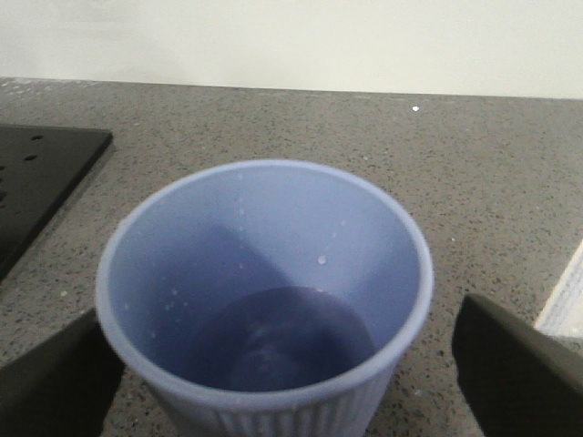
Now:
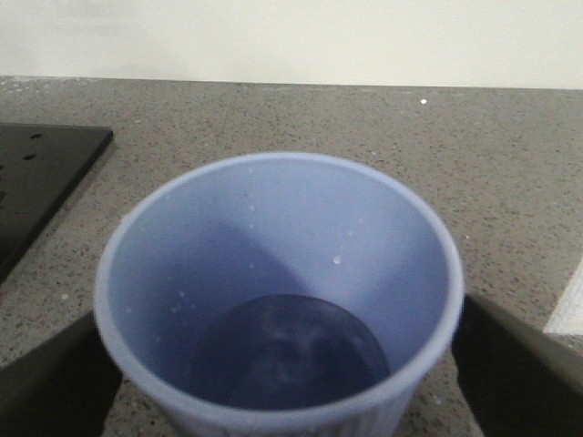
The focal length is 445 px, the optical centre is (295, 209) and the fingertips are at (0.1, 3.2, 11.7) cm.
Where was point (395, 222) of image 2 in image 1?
[375, 225]
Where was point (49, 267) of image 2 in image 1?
[49, 265]
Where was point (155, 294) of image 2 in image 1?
[150, 292]
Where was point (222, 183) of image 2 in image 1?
[214, 188]
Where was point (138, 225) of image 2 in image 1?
[135, 227]
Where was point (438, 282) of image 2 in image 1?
[411, 280]
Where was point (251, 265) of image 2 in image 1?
[241, 265]
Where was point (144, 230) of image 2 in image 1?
[140, 232]
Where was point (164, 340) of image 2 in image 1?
[158, 335]
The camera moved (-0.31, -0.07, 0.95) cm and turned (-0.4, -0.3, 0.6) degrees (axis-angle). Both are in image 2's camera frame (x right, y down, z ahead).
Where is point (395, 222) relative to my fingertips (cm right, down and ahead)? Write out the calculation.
In image 1: (375, 225)
Lens distortion: small
Without the rotation = (375, 225) rotated by (0.4, 0.3, -0.6) degrees = (378, 221)
Parallax in x = 378 − 395 = -17 px
Pixels from centre = 378 − 295 = 83 px
Depth = (focal length × move right − pixels from centre × move ahead) ÷ parallax = (445 × (-0.31) − 83 × 0.95) ÷ (-17) = (-137.95 − 78.85) ÷ (-17) = -216.8 ÷ (-17) = 12.8 cm
Right of the camera = (x − centre x) × depth ÷ focal length = (395 − 295) × 12.8 ÷ 445 = 2.9 cm
Down from the camera = (y − centre y) × depth ÷ focal length = (222 − 209) × 12.8 ÷ 445 = 0.4 cm
Offset = (right, down, depth) − fingertips = (2.9, 0.4, 12.8) − (0.1, 3.2, 11.7) = (2.8, -2.8, 1.1) cm
Between the fingers? no
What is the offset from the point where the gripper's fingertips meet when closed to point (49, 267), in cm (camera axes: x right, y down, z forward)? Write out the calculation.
In image 1: (49, 265)
Lens distortion: small
Without the rotation = (49, 265) rotated by (0.4, 0.3, -0.6) degrees = (53, 264)
Parallax in x = 53 − 49 = 4 px, too small to triangulate
Depth by eye ≈ 24.5 cm
Right of the camera = (x − centre x) × depth ÷ focal length = (49 − 295) × 24.5 ÷ 445 = -13.5 cm
Down from the camera = (y − centre y) × depth ÷ focal length = (267 − 209) × 24.5 ÷ 445 = 3.2 cm
Offset = (right, down, depth) − fingertips = (-13.5, 3.2, 24.5) − (0.1, 3.2, 11.7) = (-13.6, 0.0, 12.8) cm
Between the fingers? no
